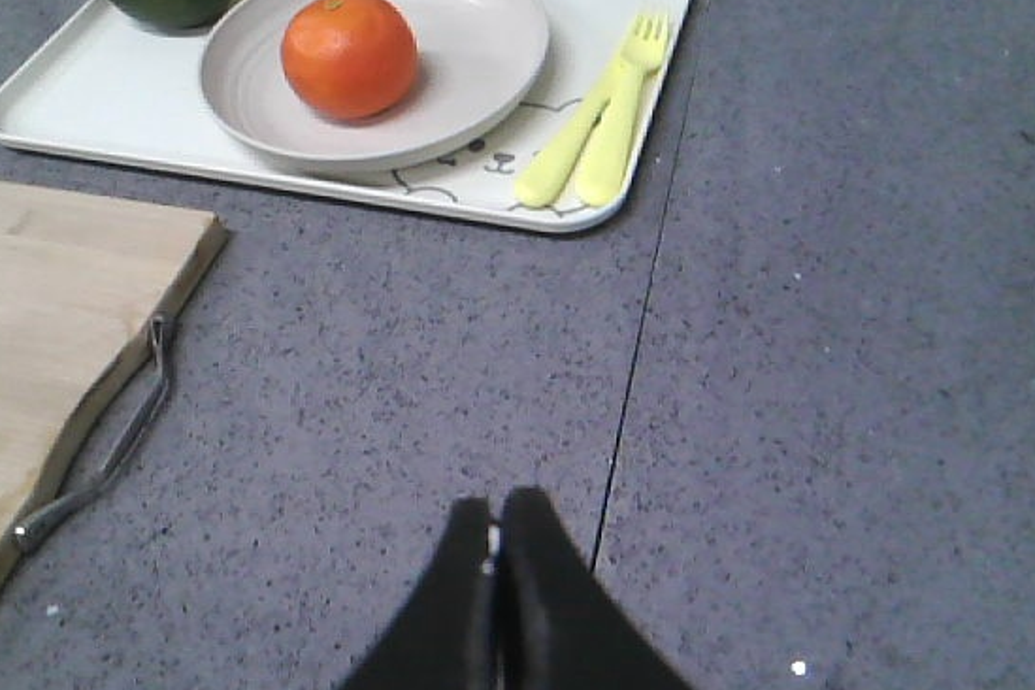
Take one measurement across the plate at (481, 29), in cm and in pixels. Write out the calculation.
Physical size ~ 19.7 cm
Edge pixels: (213, 112), (544, 8)
Size in the image = sqrt((544 - 213)**2 + (112 - 8)**2) = 347 px
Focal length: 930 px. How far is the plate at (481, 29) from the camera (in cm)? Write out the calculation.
Distance from the camera = focal length * physical size / size in the image = 930 * 19.7 / 347 = 52.8 cm
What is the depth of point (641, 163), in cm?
48.3
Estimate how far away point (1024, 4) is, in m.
0.54
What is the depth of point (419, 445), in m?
0.38
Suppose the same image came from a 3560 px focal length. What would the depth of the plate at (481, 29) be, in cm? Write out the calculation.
Distance from the camera = focal length * physical size / size in the image = 3560 * 19.7 / 347 = 202.1 cm
